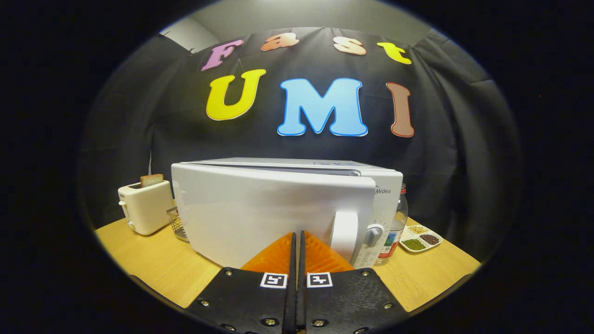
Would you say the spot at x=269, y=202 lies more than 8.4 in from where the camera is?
No
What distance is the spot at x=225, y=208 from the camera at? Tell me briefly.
The distance between the lens and the spot at x=225, y=208 is 16.4 cm.
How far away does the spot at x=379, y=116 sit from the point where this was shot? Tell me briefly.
The spot at x=379, y=116 appears at a camera distance of 52.1 cm.
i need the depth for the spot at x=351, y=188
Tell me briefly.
From the lens, the spot at x=351, y=188 is about 13.0 cm away.
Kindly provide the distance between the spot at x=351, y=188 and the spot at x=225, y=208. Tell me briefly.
The spot at x=351, y=188 and the spot at x=225, y=208 are 14.5 cm apart.
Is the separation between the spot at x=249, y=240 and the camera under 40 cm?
Yes
